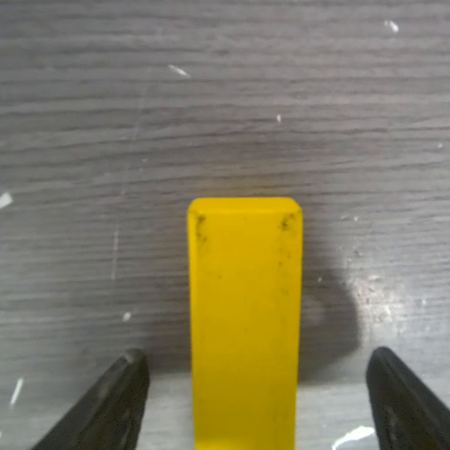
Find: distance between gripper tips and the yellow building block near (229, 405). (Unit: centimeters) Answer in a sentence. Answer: The gap from the gripper tips to the yellow building block near (229, 405) is around 1.5 cm.
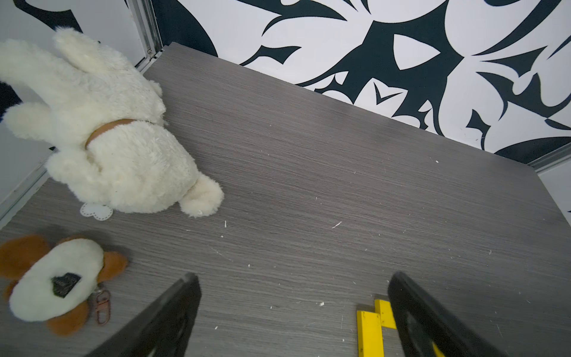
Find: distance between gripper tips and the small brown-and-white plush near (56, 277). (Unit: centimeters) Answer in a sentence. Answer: The gap from the gripper tips to the small brown-and-white plush near (56, 277) is around 26.4 cm.
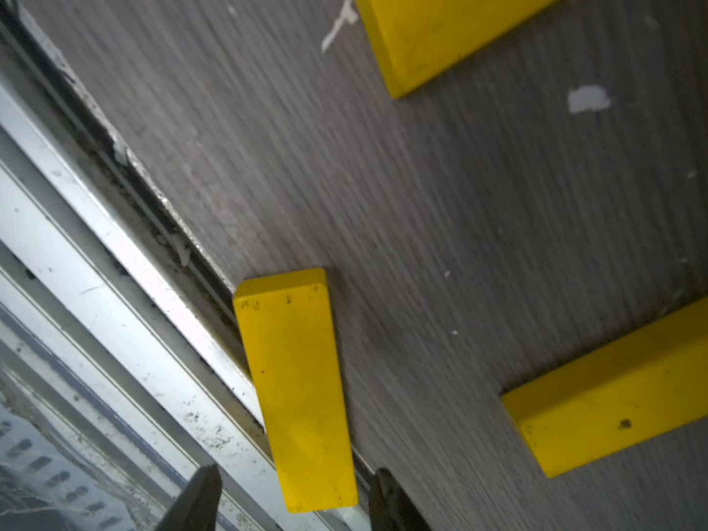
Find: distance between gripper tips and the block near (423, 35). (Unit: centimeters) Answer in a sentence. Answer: The gap from the gripper tips to the block near (423, 35) is around 11.0 cm.
